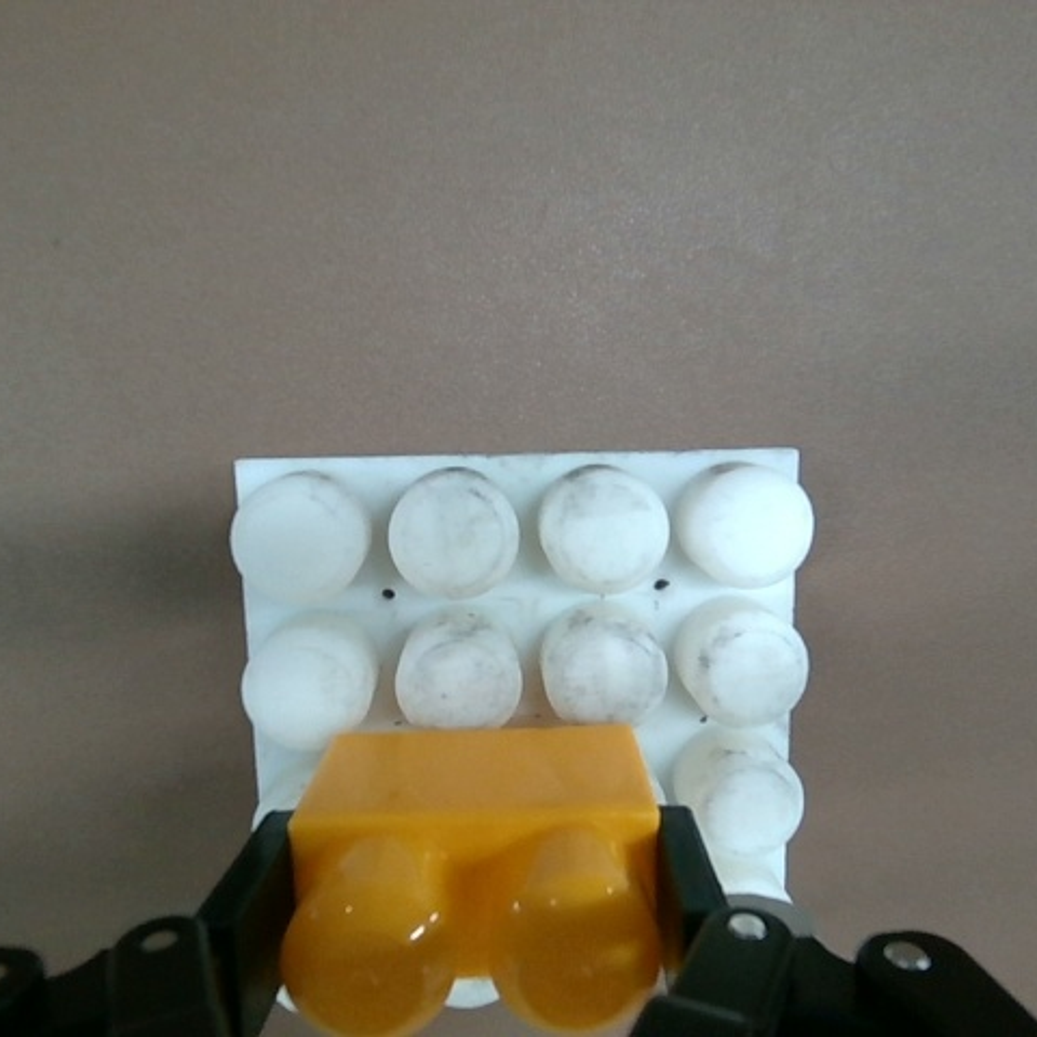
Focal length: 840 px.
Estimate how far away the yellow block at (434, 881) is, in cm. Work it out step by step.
Actual size ~ 6.0 cm
Edge pixels: (296, 885), (653, 876)
Size in pixels = sqrt((653 - 296)**2 + (885 - 876)**2) = 357 px
Distance = focal length * actual size / size in pixels = 840 * 6.0 / 357 = 14.1 cm
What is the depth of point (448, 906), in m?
0.133
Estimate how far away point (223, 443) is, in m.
0.188
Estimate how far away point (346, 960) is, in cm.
12.3
